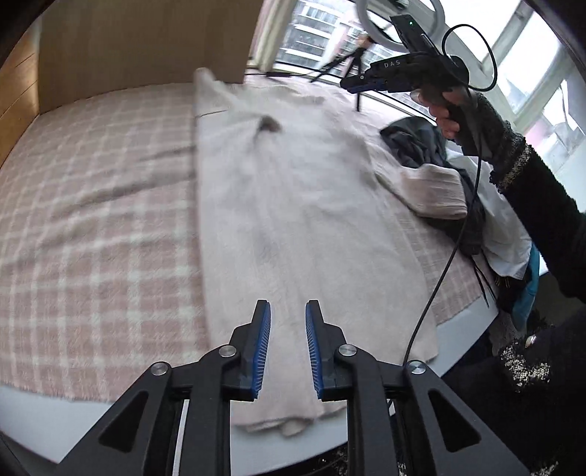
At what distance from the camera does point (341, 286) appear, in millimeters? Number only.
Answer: 223
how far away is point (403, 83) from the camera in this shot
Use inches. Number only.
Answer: 9.3
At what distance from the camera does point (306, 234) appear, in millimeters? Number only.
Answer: 239
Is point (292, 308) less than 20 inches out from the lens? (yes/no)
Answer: yes
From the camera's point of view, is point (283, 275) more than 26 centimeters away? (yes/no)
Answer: no
